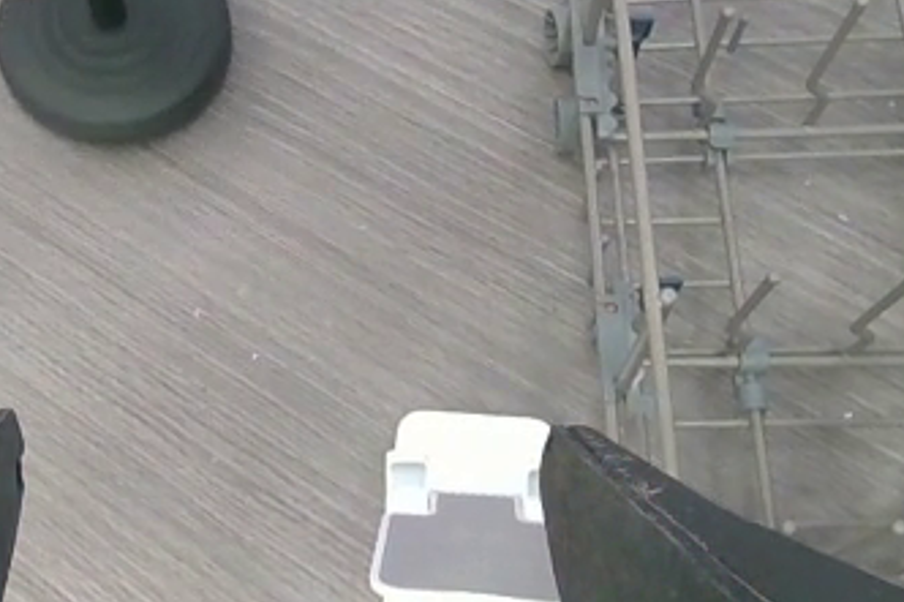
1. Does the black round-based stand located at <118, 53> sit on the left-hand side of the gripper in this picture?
yep
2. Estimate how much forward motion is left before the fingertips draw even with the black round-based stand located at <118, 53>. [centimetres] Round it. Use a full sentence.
Looking down the gripper's axis, the fingertips are behind the black round-based stand located at <118, 53> by 34 cm.
